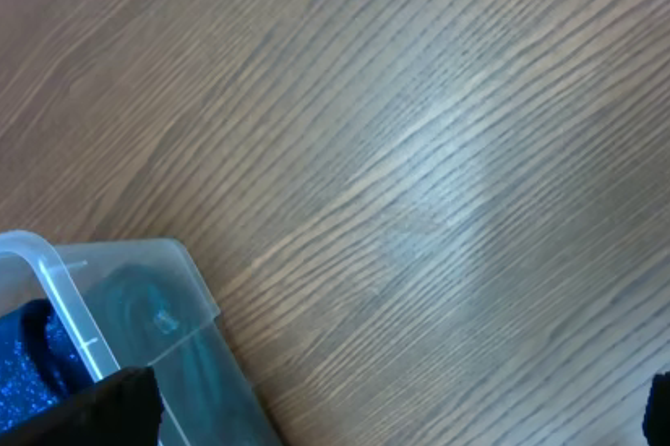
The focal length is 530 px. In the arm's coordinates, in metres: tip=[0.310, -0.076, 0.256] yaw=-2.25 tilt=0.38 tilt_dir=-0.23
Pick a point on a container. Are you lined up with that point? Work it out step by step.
Container: pixel (124, 289)
Where the gripper would land: (473, 221)
Gap right in the image ≈ -0.221 m
Gap up in the image ≈ -0.043 m
Image right, in the arm's axes = (cos(yaw), sin(yaw)) = (cos(-2.25), sin(-2.25)) = (-0.628, -0.778)
Image up, in the arm's axes = (-sin(yaw), cos(yaw)) = (0.778, -0.628)
Move = gap right · image right + gap up · image up = -0.221 · (-0.628, -0.778) + (-0.043) · (0.778, -0.628) = (0.105, 0.199) m
New position = tip + move = (0.310, -0.076) + (0.105, 0.199) = (0.415, 0.123) m
Length of the move = √(0.105² + 0.199²) = 0.225 m
Lined up (within 0.02 m)? 0.225 ≥ 0.02, so no
